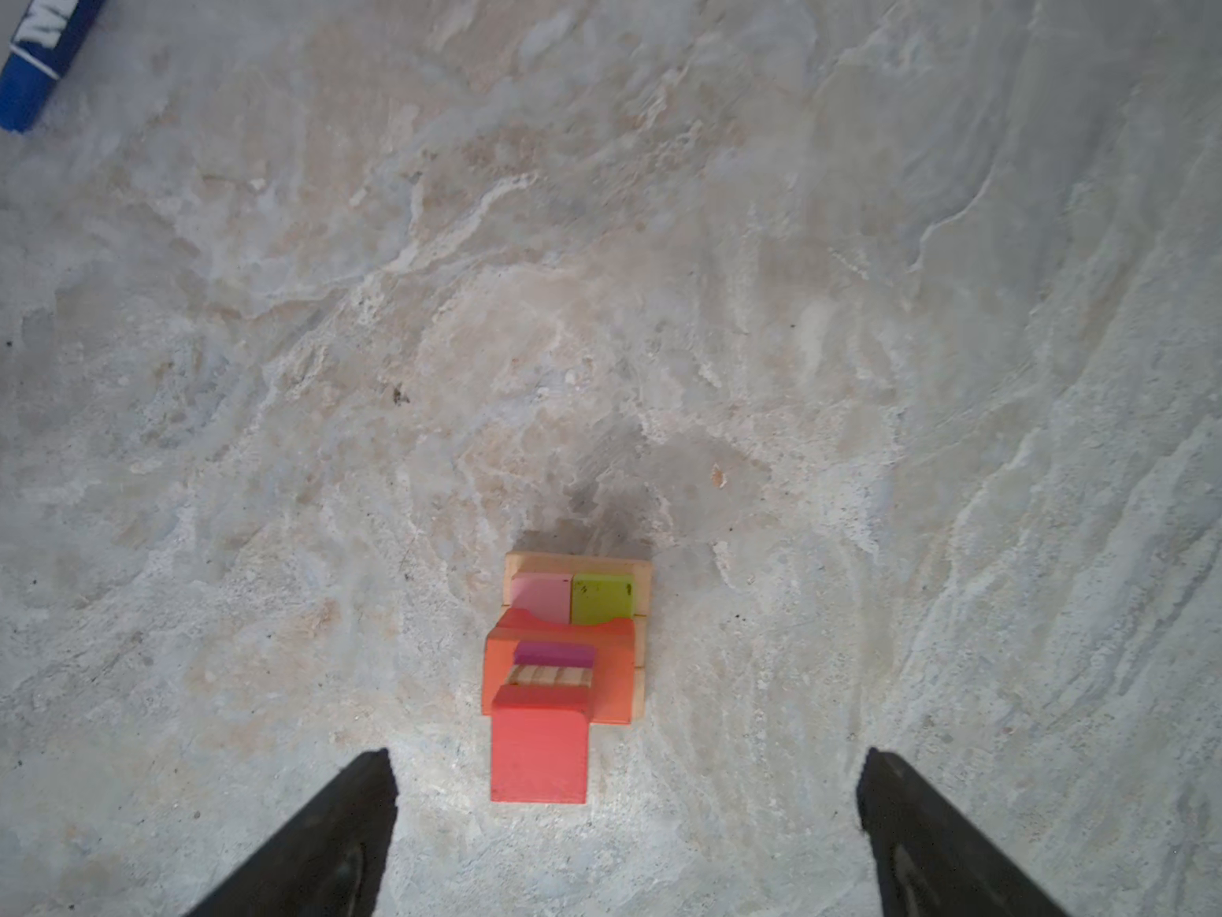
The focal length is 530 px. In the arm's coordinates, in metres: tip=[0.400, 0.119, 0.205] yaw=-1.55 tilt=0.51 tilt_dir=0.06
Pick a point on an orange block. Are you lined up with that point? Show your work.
Orange block: pixel (611, 636)
Going straight down, the gripper lands at: (625, 612)
Gap right in the image: about -0.005 m
Gap up in the image: about -0.005 m
Image right, in the arm's axes = (cos(yaw), sin(yaw)) = (cos(-1.55), sin(-1.55)) = (0.021, -1.000)
Image up, in the arm's axes = (-sin(yaw), cos(yaw)) = (1.000, 0.021)
Move = gap right * image right + gap up * image up = -0.005 * (0.021, -1.000) + (-0.005) * (1.000, 0.021) = (-0.005, 0.005) m
New position = tip + move = (0.400, 0.119) + (-0.005, 0.005) = (0.395, 0.124) m
Length of the move = sqrt((-0.005)^2 + 0.005^2) = 0.007 m
Lined up (within 0.02 m)? 0.007 < 0.02, so yes
